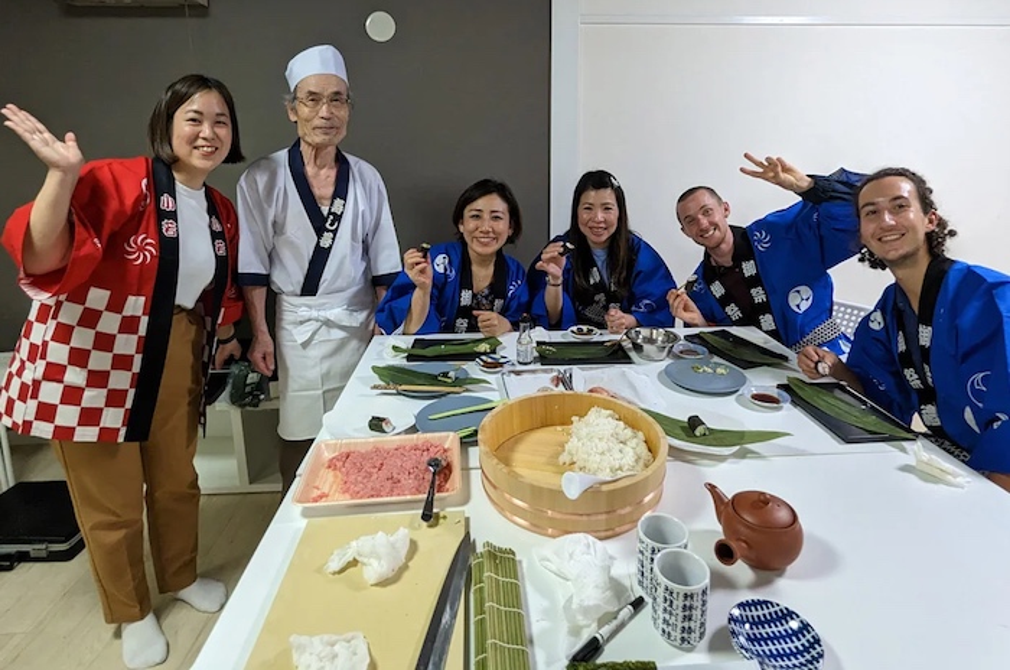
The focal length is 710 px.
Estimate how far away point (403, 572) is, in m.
1.022
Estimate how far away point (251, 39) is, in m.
2.619
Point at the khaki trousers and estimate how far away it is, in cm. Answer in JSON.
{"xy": [142, 481], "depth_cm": 181.2}
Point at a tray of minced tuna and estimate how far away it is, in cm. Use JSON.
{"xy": [378, 470], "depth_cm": 125.0}
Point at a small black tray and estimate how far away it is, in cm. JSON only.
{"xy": [841, 425], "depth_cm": 143.4}
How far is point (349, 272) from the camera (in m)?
2.227
